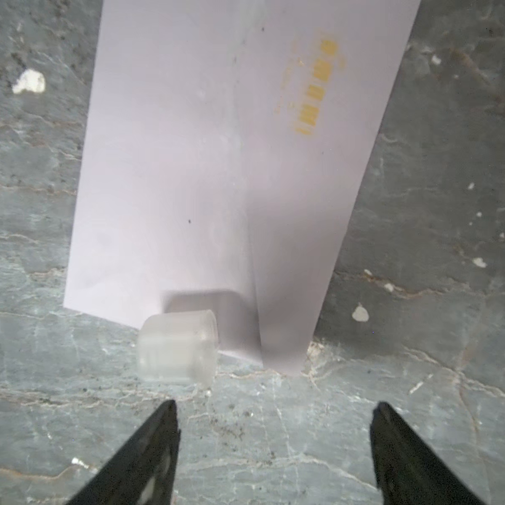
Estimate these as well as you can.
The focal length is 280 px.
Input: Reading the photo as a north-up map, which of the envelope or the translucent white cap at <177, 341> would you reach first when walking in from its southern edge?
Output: the translucent white cap
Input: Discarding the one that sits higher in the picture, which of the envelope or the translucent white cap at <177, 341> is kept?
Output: the translucent white cap
